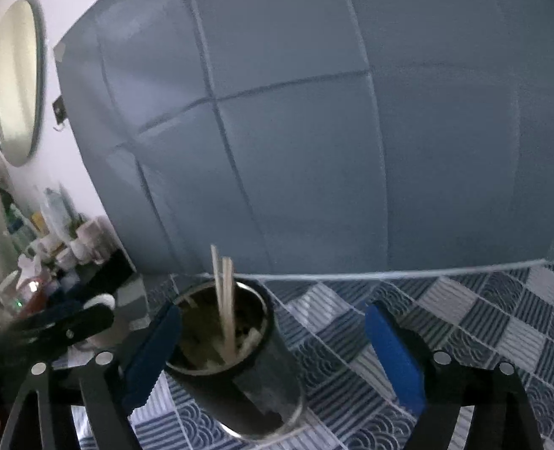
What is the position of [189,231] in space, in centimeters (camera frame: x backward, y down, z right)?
(-47.3, 1.2, -16.6)

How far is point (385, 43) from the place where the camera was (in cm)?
23.3

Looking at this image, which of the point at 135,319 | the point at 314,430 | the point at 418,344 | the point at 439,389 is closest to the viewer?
the point at 439,389

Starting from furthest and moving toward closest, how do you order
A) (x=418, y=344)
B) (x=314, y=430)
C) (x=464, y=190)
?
(x=464, y=190) > (x=314, y=430) > (x=418, y=344)

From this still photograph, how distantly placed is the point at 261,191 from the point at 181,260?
26.0cm

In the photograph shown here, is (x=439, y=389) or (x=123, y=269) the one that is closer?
(x=439, y=389)

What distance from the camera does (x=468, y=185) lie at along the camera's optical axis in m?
0.287

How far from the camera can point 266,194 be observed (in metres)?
0.385

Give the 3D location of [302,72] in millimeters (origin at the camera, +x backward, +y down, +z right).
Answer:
(-280, -188, 32)

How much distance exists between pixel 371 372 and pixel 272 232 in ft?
0.853

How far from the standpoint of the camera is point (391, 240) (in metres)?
0.369

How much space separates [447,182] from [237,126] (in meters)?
0.301

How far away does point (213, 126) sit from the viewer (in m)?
0.347

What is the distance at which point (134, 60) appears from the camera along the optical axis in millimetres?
316

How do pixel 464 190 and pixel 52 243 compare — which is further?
pixel 52 243

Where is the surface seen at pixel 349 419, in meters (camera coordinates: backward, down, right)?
(-0.222, 0.215, 0.084)

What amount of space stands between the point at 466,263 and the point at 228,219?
1.360 feet

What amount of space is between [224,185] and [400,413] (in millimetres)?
396

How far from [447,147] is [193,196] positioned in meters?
0.397

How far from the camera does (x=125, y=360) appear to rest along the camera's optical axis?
0.211 ft

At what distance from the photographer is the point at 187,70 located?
0.310m

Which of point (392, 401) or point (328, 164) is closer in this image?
point (392, 401)

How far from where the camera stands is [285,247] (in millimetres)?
431
